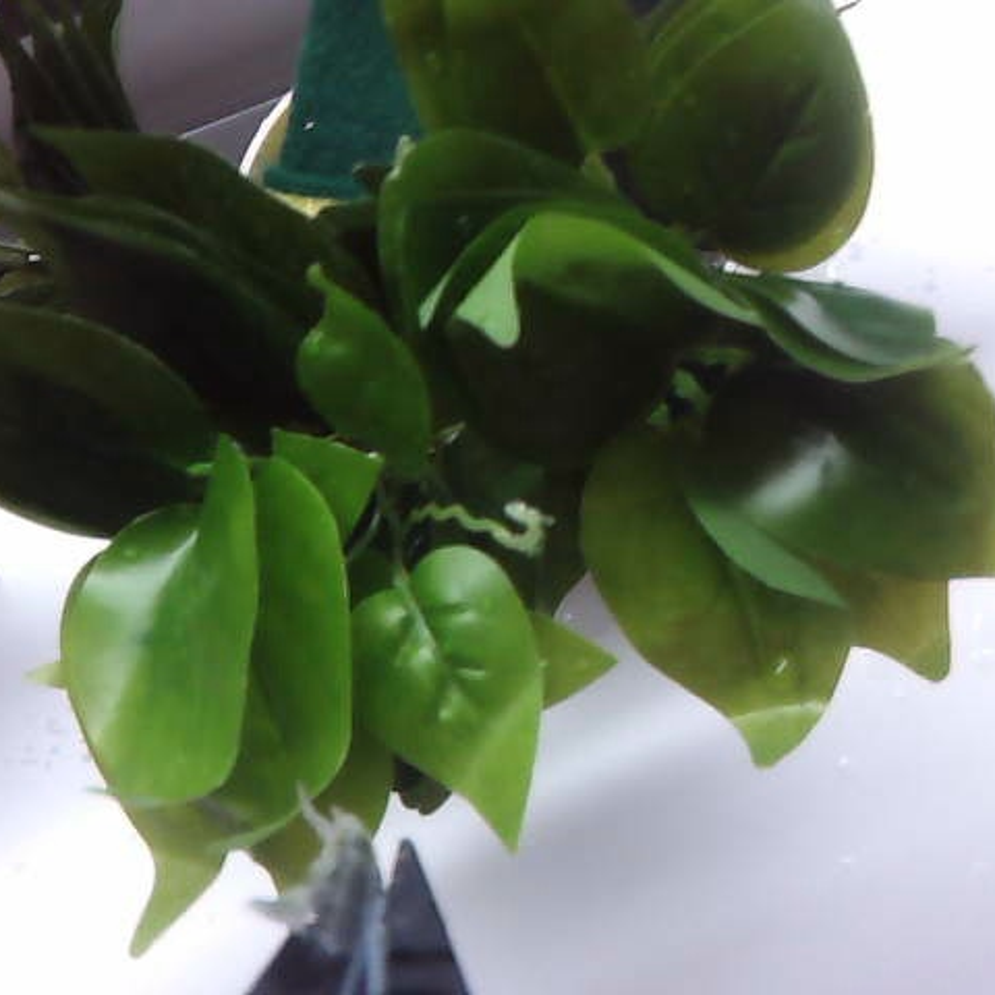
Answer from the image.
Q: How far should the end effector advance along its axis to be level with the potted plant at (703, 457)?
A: 0.092 meters
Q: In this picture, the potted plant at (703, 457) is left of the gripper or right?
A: right
